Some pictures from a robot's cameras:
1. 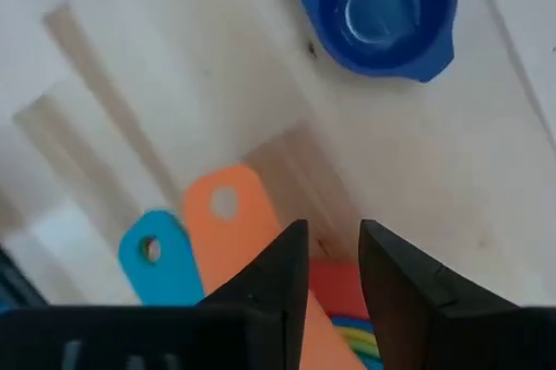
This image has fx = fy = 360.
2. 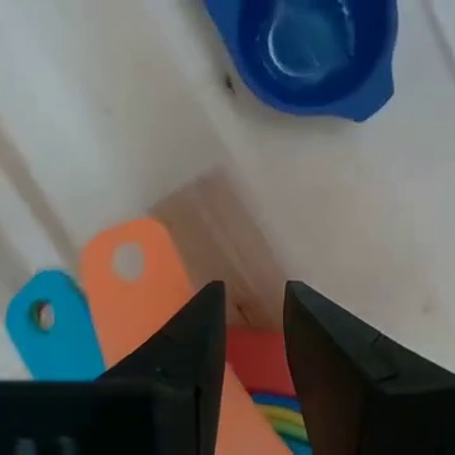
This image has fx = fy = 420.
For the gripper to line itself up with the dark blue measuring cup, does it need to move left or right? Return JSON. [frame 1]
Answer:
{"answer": "right"}
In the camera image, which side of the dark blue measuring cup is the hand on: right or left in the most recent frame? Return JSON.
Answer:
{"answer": "left"}
